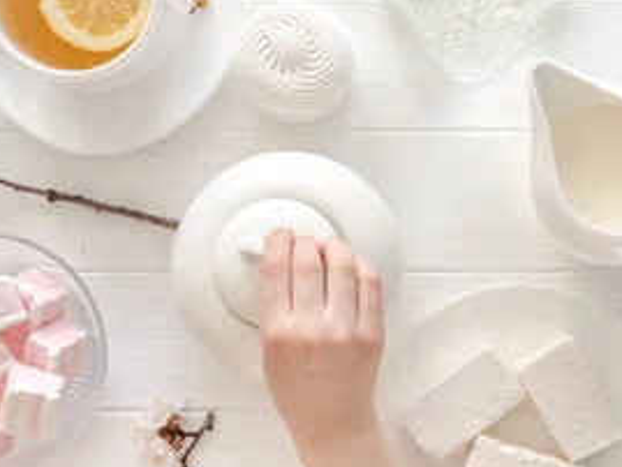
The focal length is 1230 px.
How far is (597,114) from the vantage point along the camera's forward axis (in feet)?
2.79

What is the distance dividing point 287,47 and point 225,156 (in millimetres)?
110

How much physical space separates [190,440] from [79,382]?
0.31 feet

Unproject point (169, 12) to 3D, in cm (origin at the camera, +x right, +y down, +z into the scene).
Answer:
(-10, -15, 85)

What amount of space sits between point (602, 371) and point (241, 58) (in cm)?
34

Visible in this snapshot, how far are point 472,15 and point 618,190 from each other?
0.16 m

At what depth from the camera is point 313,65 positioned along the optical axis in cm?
86

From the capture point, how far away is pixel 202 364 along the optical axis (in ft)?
3.01

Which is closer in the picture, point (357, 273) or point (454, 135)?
point (357, 273)

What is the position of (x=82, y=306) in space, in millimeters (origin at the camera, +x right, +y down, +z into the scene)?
(-167, 53, 888)

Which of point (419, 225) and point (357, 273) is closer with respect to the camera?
point (357, 273)

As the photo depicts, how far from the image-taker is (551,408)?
2.89ft

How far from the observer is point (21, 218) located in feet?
3.04

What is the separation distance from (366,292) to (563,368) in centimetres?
18

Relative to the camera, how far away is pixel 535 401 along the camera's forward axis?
0.88m

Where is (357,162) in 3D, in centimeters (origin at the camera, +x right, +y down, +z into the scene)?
(3, -5, 92)

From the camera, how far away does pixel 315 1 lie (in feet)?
3.06

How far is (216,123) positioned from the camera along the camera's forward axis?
3.03 ft

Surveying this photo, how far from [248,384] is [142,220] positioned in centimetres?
15

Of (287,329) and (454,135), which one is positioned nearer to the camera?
(287,329)

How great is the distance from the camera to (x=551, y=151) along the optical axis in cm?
82
